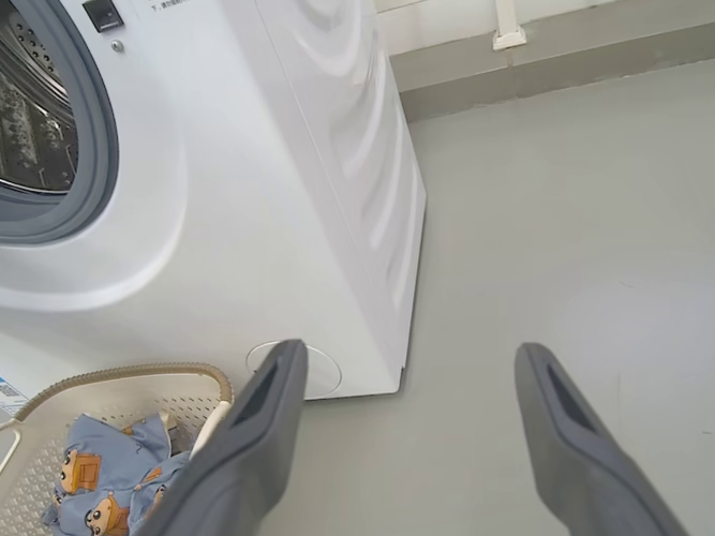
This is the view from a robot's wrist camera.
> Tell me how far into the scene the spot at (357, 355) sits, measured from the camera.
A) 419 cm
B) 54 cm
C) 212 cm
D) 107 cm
B)
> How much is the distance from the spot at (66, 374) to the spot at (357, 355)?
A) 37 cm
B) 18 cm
A)
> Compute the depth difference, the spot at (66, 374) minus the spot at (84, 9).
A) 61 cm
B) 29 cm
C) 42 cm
B)
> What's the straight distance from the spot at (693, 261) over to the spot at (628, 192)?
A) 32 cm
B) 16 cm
B)
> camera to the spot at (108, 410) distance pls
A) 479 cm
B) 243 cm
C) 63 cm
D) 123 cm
C)
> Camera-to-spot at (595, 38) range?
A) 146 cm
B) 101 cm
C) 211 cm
B)
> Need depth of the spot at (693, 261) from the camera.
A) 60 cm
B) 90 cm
A)
